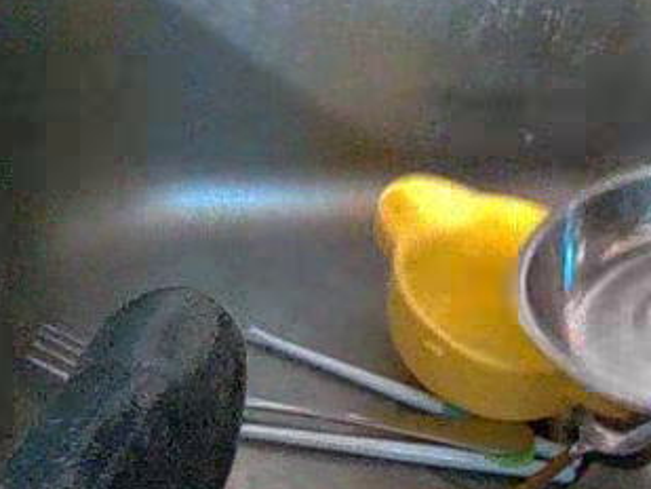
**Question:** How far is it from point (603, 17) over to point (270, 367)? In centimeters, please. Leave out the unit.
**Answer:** 23.2

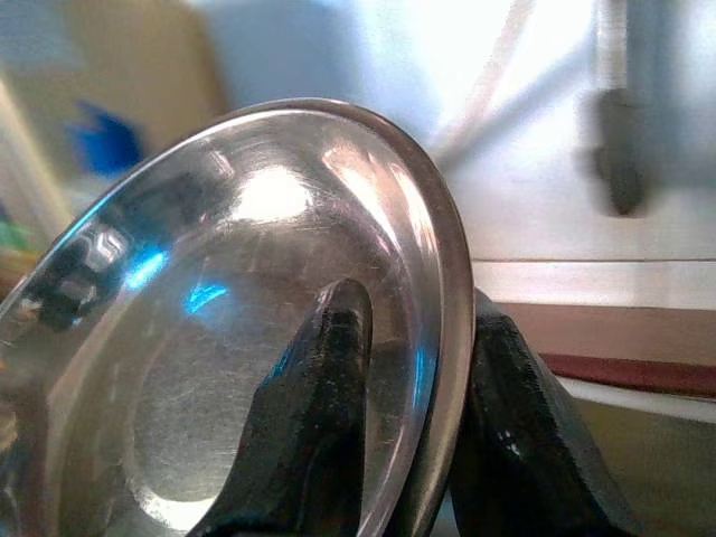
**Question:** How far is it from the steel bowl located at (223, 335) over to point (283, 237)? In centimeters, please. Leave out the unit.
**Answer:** 3.8

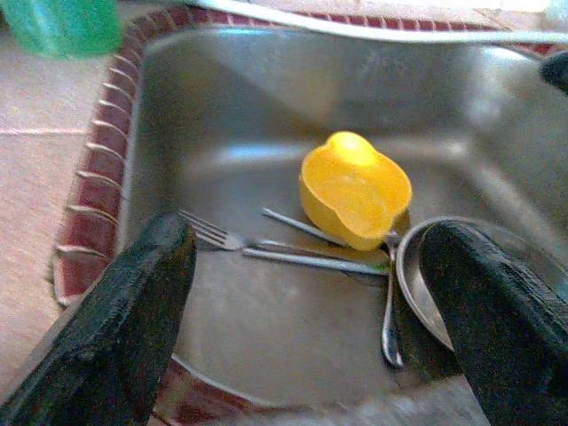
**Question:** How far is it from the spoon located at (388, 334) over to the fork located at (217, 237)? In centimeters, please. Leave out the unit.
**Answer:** 16.4

